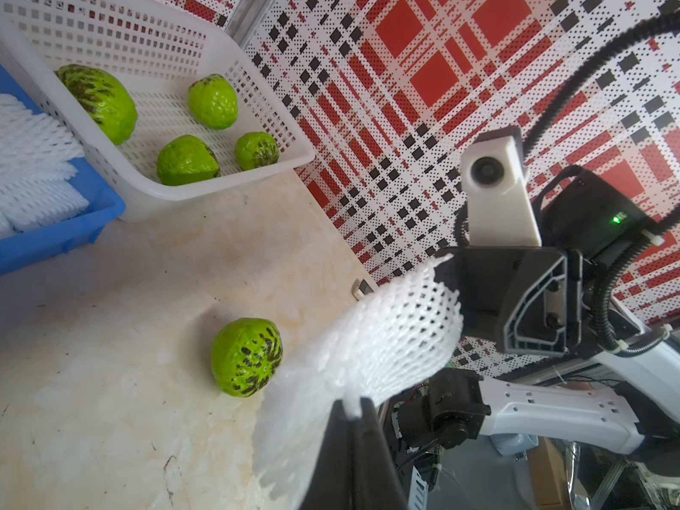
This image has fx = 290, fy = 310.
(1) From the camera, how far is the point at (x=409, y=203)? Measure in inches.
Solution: 25.9 inches
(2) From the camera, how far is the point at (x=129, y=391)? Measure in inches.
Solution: 10.2 inches
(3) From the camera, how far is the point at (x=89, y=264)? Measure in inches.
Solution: 11.3 inches
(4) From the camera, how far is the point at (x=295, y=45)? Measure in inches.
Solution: 25.0 inches
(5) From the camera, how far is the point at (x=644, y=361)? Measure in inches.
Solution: 11.0 inches
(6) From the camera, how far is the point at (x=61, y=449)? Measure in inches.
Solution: 8.6 inches
